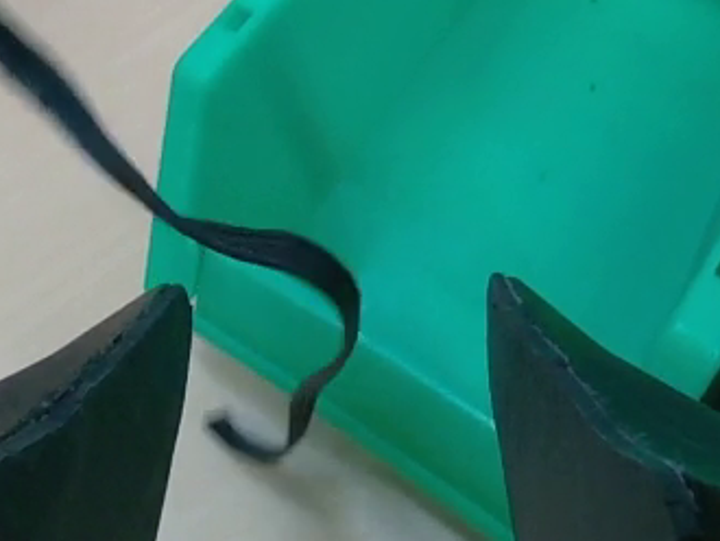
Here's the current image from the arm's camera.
Approach-axis distance from fingertips to the small green plastic bin seen at (564, 51), please. Roughly is fine.

~5 inches.

Looking at the gripper, is the small green plastic bin seen at (564, 51) off to its left or its right?

Right.

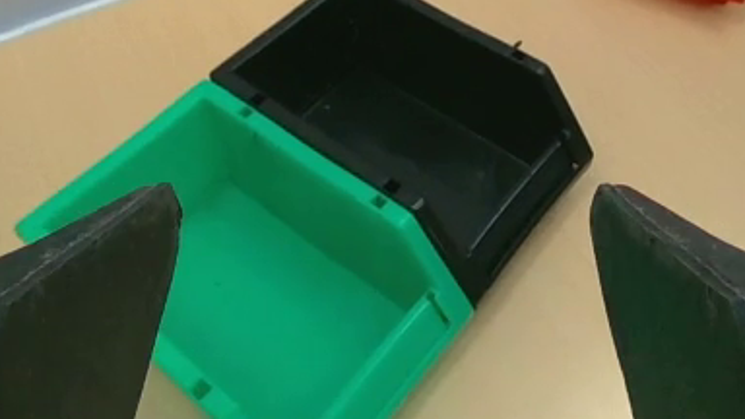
Approach-axis distance from fingertips to the small green plastic bin seen at (315, 303), please. Roughly is fine.

~4 inches.

Looking at the gripper, is the black plastic bin seen at (443, 115) off to its left or its right?

Right.

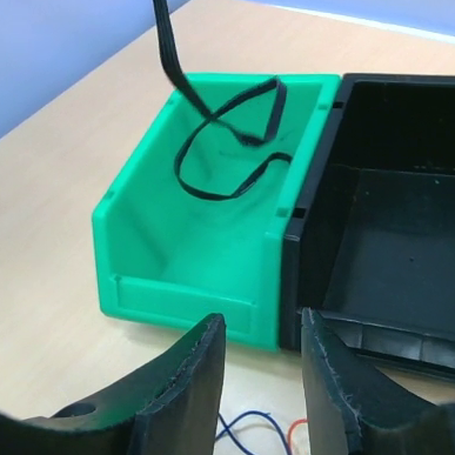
Approach-axis distance from fingertips to the black plastic bin seen at (415, 239), please. Roughly is fine.

~5 inches.

Looking at the gripper, is the black plastic bin seen at (415, 239) off to its left or its right?

Right.

